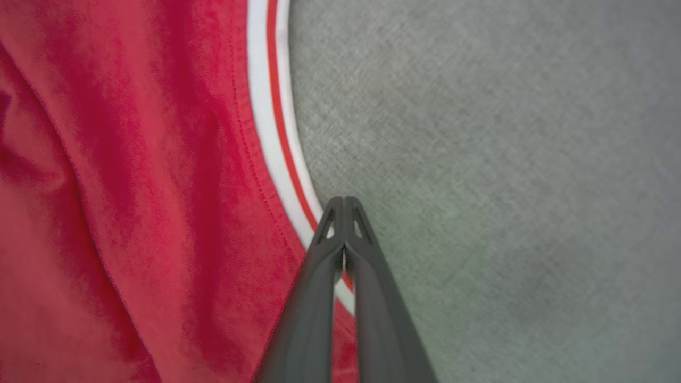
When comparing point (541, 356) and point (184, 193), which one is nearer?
point (184, 193)

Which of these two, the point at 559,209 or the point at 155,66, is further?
the point at 559,209

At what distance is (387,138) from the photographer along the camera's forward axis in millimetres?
110

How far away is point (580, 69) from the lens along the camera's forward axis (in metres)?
0.112

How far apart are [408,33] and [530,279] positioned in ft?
0.418

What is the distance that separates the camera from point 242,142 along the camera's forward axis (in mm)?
103

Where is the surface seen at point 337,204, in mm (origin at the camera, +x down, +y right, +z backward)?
(6, 0, -97)

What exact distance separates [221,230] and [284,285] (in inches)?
1.36

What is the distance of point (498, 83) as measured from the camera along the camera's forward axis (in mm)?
110

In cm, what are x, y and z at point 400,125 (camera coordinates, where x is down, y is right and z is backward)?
(-2.7, 2.6, -10.9)

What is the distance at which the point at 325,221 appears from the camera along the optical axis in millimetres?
91

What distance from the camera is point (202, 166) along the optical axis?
9.8 cm

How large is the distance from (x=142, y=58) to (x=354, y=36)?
7.9 centimetres

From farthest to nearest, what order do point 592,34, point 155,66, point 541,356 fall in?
1. point 541,356
2. point 592,34
3. point 155,66

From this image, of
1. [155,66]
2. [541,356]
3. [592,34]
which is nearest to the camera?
[155,66]

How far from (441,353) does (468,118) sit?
0.376 feet

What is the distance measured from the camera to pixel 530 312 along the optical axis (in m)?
0.126

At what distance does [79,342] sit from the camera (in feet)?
0.323

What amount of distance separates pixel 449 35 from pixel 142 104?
0.123m

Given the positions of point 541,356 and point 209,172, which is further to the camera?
point 541,356

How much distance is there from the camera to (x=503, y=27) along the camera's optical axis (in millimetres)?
108

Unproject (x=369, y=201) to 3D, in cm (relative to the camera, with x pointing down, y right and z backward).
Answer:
(0.6, 1.3, -11.3)

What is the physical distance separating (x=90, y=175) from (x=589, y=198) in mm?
218
